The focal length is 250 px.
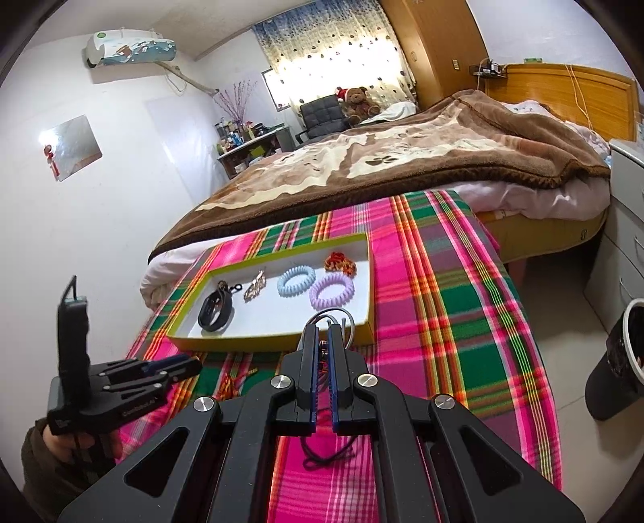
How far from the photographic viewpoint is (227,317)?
0.31 metres

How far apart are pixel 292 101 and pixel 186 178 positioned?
139.2 centimetres

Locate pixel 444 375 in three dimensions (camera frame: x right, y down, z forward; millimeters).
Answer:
(99, 84, 167)

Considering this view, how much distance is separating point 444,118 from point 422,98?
96.6cm

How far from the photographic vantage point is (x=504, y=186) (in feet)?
1.43

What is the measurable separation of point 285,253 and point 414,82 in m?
2.51

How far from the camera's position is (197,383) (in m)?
0.25

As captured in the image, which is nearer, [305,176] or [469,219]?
[469,219]

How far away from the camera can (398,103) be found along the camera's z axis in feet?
6.40

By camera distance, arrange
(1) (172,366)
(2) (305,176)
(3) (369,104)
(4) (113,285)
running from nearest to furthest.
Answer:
(1) (172,366)
(2) (305,176)
(4) (113,285)
(3) (369,104)

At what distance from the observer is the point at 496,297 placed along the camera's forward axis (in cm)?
19.7

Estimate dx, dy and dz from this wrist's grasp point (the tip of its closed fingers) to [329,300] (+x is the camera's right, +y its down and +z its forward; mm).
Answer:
(9, -3, 144)

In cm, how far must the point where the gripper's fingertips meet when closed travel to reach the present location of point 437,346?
12.1

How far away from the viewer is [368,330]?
0.20 metres

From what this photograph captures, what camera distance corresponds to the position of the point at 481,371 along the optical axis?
0.507 feet

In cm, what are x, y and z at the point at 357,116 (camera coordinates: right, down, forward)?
(36.0, -149.9, 207.2)

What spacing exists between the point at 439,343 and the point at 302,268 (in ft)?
0.68

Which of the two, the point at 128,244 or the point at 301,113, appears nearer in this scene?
the point at 128,244

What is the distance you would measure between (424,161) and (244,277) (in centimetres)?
63.8

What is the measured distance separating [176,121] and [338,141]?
1567 mm

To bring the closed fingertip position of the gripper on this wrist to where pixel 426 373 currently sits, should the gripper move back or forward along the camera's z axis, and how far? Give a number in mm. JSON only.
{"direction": "forward", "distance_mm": 47}

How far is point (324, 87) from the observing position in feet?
6.83

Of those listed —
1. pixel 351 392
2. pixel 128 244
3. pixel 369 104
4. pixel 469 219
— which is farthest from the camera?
pixel 369 104

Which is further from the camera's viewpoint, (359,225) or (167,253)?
(167,253)

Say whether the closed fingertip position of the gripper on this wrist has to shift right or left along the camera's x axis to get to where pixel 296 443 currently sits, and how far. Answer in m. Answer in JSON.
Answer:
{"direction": "left", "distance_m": 0.020}

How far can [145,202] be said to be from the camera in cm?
140.5

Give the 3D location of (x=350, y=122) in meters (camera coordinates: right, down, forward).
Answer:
(0.298, -1.441, 2.107)
